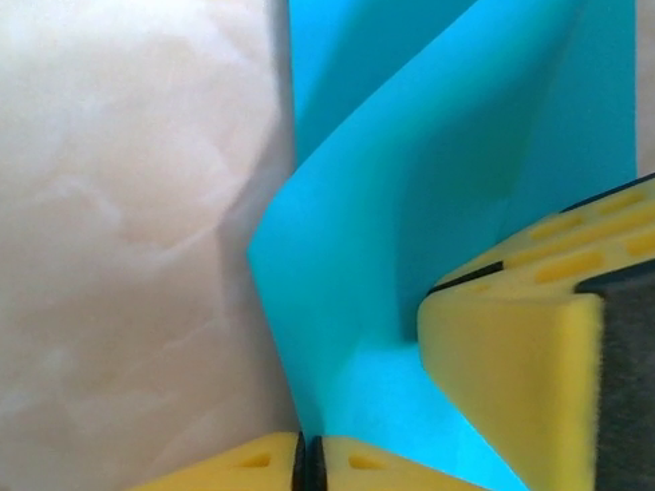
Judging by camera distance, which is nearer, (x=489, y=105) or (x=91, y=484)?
(x=91, y=484)

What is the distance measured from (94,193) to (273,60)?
0.123 ft

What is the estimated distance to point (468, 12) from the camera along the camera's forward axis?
4.34 inches

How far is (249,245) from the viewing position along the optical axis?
0.292 feet

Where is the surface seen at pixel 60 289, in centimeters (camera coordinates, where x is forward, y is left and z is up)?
(7.7, 4.0, -0.7)

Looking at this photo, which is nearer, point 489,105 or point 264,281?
point 264,281

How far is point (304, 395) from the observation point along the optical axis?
9.3cm

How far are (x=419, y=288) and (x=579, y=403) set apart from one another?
0.042 m

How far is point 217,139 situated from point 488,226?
0.060m

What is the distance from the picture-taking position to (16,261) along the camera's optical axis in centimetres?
7.4

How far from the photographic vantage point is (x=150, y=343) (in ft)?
0.273

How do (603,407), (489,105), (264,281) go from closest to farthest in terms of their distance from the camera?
(603,407) < (264,281) < (489,105)

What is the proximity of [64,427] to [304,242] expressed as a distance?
4.8 cm

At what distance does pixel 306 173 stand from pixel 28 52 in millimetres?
45

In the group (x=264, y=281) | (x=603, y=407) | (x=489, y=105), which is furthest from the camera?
(x=489, y=105)

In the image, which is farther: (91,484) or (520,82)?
(520,82)

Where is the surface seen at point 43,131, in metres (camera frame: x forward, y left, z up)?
(0.075, 0.041, 0.017)

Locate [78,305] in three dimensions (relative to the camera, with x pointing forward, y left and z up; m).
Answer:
(0.078, 0.038, -0.009)

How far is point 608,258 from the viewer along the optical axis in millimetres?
75

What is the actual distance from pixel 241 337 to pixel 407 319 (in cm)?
3.4

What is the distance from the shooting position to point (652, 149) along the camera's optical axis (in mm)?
142

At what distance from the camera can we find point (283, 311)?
3.59 inches

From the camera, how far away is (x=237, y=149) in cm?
8.9
